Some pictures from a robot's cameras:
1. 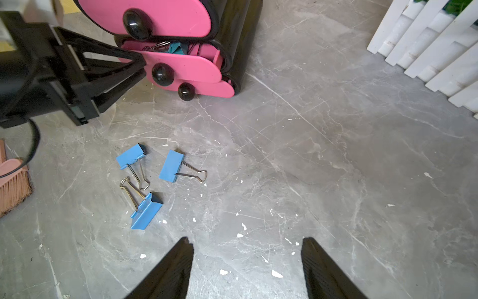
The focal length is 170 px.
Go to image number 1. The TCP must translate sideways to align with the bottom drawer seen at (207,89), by 7.1 centimeters to the left.
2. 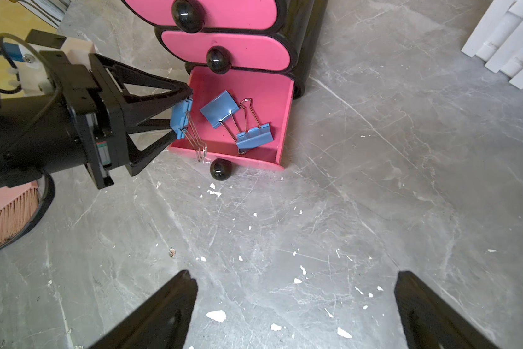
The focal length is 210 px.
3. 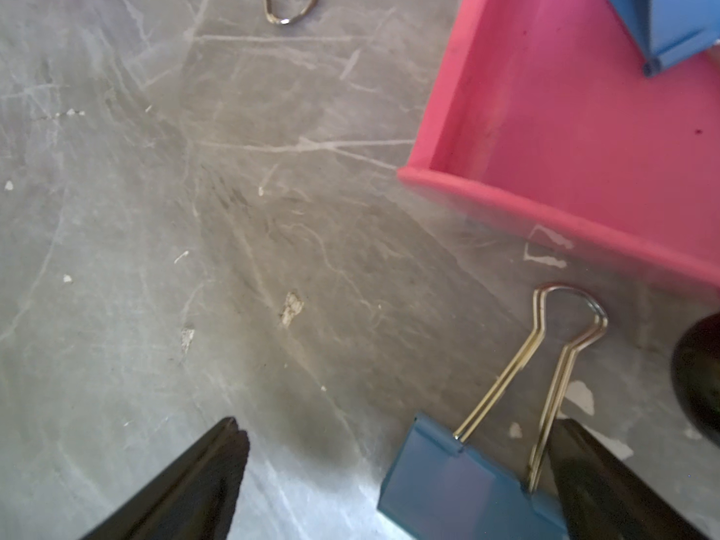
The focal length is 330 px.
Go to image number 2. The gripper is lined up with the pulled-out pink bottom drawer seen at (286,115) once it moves 0.9 centimeters to the left and 1.1 centimeters up.
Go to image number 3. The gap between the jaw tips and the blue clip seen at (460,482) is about 2.8 centimeters.
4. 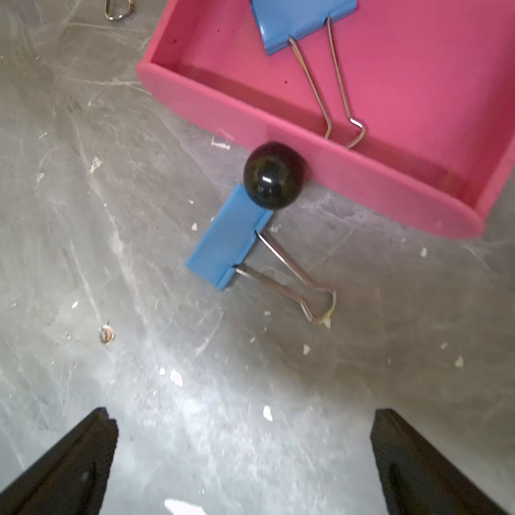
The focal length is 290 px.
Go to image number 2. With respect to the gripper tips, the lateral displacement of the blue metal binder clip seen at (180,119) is 13.0 centimeters to the left.
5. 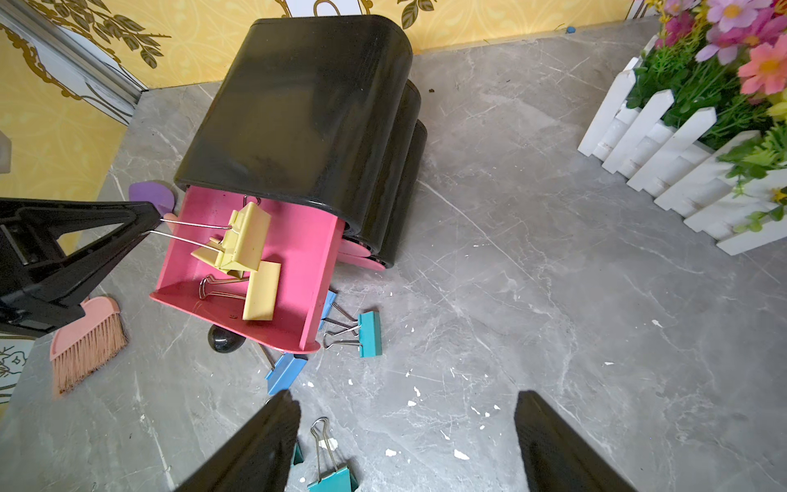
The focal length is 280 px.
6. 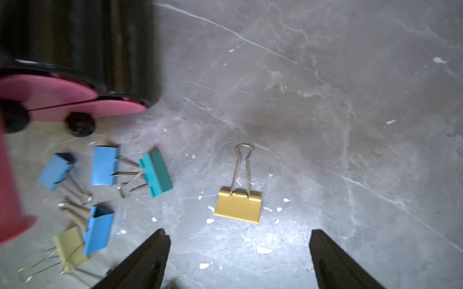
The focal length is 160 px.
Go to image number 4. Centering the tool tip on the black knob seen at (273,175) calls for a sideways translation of 1.5 centimeters to the right.
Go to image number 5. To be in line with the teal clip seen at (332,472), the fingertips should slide 8.2 centimeters to the left.
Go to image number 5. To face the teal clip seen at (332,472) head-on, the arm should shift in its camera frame down.
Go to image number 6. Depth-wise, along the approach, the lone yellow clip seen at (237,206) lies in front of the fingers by 7.5 centimeters.
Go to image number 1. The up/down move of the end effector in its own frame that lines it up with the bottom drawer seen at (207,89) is 4.2 centimeters up.
